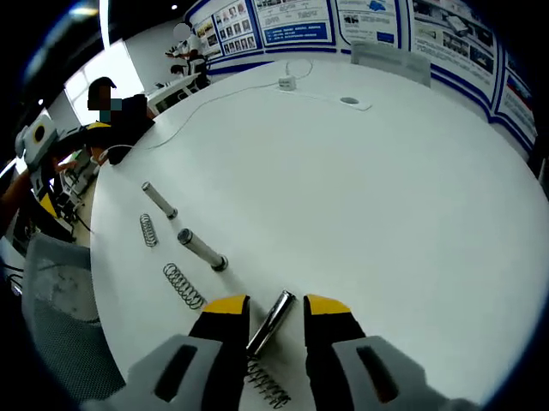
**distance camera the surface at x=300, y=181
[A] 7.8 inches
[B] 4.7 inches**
A

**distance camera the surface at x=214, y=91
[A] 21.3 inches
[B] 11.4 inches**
A

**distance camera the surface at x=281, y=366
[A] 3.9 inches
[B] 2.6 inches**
A

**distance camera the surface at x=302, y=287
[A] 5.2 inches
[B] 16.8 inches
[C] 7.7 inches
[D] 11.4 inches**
A

